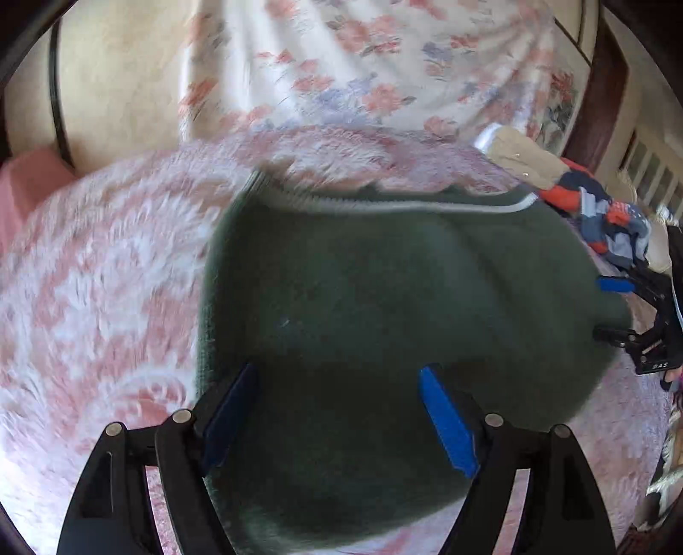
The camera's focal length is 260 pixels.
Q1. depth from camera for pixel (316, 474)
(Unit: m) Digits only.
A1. 0.092

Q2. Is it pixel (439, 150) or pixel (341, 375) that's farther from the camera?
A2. pixel (439, 150)

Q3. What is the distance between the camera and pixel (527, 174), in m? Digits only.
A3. 0.380

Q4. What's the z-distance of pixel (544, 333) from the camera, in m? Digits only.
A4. 0.143

